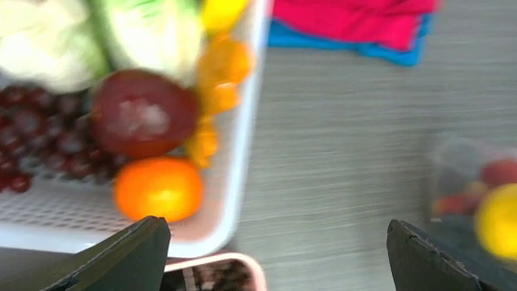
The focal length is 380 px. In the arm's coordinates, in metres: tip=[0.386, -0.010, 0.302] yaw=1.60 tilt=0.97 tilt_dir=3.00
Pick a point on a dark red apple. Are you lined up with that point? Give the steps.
Dark red apple: pixel (143, 115)
Spot straight below the gripper: (229, 213)
Error right in the image: about -0.068 m
Error up in the image: about 0.077 m
Image right, in the arm's axes = (cos(yaw), sin(yaw)) = (cos(1.60), sin(1.60)) = (-0.029, 1.000)
Image up, in the arm's axes = (-sin(yaw), cos(yaw)) = (-1.000, -0.029)
Move = error right * image right + error up * image up = -0.068 * (-0.029, 1.000) + 0.077 * (-1.000, -0.029) = (-0.075, -0.070) m
Target = tip + move = (0.386, -0.010) + (-0.075, -0.070) = (0.311, -0.080) m
Length of the move = sqrt((-0.075)^2 + (-0.070)^2) = 0.103 m
Lined up (within 0.02 m)? 0.103 >= 0.02, so no
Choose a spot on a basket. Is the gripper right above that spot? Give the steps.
Basket: pixel (64, 216)
Spot straight below the gripper: (229, 213)
Error right in the image: about -0.136 m
Error up in the image: about -0.001 m
Image right, in the arm's axes = (cos(yaw), sin(yaw)) = (cos(1.60), sin(1.60)) = (-0.029, 1.000)
Image up, in the arm's axes = (-sin(yaw), cos(yaw)) = (-1.000, -0.029)
Move = error right * image right + error up * image up = -0.136 * (-0.029, 1.000) + (-0.001) * (-1.000, -0.029) = (0.005, -0.136) m
Target = tip + move = (0.386, -0.010) + (0.005, -0.136) = (0.391, -0.146) m
Length of the move = sqrt(0.005^2 + (-0.136)^2) = 0.136 m
Lined up (within 0.02 m)? 0.136 >= 0.02, so no
